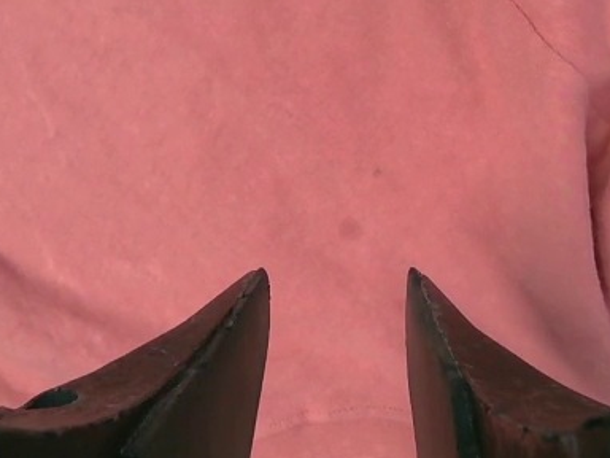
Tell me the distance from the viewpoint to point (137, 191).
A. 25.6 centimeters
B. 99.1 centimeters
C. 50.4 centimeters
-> A. 25.6 centimeters
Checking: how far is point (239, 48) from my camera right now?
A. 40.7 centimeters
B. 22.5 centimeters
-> B. 22.5 centimeters
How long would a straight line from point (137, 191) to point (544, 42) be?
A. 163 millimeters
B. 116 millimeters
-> A. 163 millimeters
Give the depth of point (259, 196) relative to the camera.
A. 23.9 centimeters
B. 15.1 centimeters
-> A. 23.9 centimeters
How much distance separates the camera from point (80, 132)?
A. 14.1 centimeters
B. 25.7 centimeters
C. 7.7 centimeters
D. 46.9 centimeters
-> B. 25.7 centimeters
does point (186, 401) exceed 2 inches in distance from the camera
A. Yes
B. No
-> A. Yes
